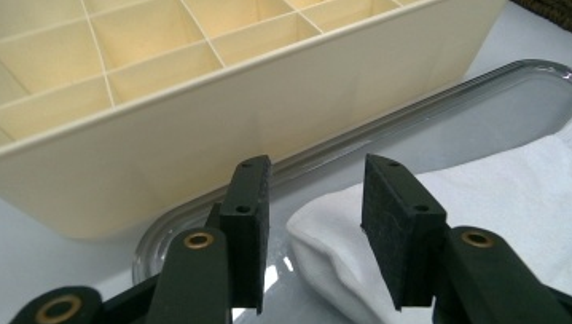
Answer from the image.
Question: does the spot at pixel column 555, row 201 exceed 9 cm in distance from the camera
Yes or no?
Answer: yes

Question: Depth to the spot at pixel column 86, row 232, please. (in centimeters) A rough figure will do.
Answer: 17 cm

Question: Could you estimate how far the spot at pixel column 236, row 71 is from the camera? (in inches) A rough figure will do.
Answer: 5 in

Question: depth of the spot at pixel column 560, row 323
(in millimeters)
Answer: 51 mm

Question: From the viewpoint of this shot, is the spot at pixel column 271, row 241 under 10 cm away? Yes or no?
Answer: no

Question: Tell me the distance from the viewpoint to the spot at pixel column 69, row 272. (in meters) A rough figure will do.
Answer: 0.17 m

